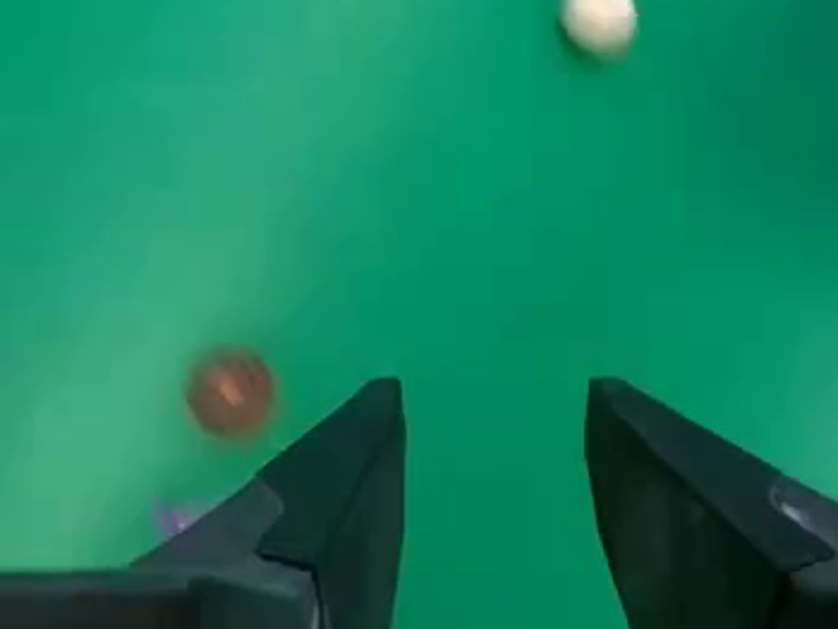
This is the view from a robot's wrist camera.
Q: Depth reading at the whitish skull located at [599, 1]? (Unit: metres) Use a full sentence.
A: The range from the camera to the whitish skull located at [599, 1] is 0.254 metres.
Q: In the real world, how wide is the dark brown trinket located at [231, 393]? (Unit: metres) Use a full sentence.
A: To grasp the dark brown trinket located at [231, 393], the gripper must open about 0.022 metres.
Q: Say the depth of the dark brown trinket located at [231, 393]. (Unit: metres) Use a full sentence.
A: The dark brown trinket located at [231, 393] lies at roughly 0.200 metres from the camera.
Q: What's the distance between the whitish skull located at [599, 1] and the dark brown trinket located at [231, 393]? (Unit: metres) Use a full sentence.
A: Going straight from the whitish skull located at [599, 1] to the dark brown trinket located at [231, 393] covers 0.171 metres.
